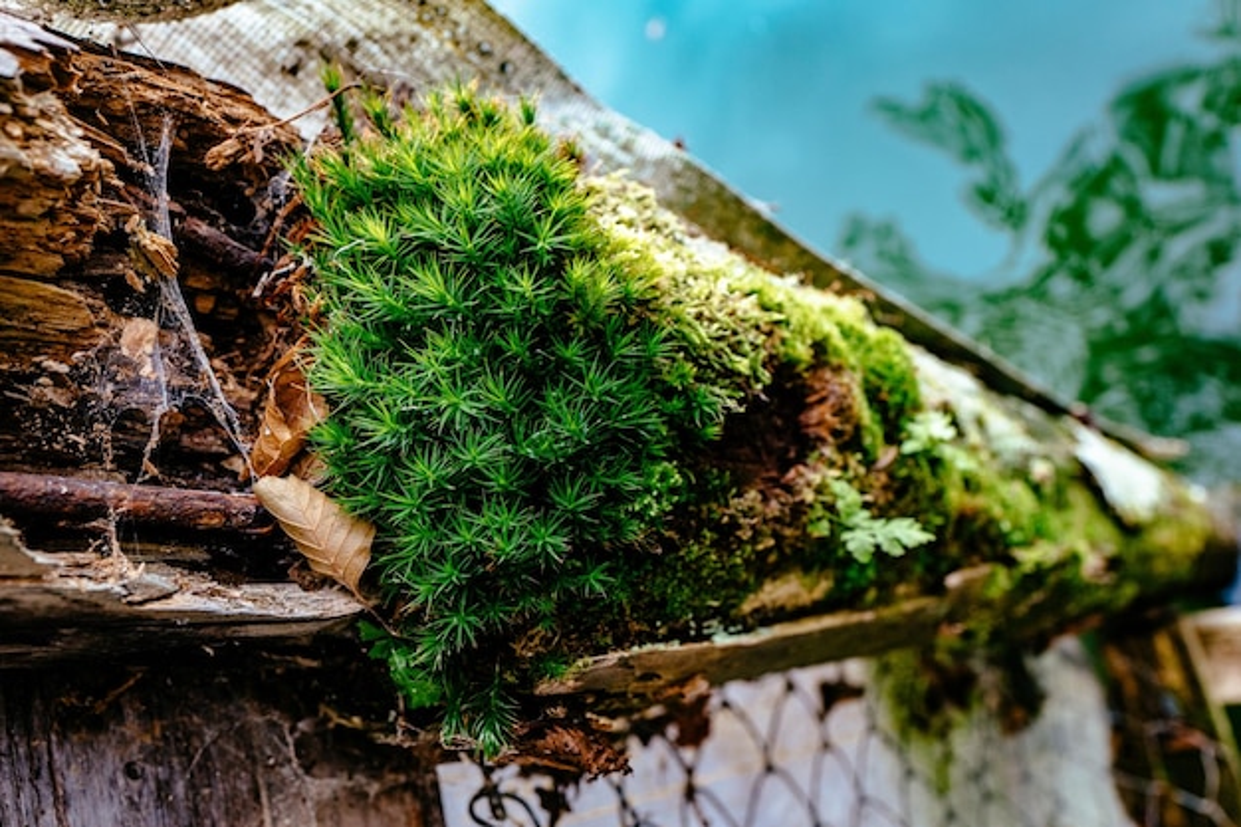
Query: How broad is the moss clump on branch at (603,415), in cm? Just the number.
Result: 18.6
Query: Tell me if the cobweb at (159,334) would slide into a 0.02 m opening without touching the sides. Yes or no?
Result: no
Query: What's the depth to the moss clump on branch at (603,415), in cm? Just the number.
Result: 40.6
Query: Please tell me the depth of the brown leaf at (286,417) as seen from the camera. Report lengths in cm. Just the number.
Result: 41.5
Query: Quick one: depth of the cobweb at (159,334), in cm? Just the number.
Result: 41.0
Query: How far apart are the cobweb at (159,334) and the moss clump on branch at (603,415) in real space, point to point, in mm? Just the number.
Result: 149
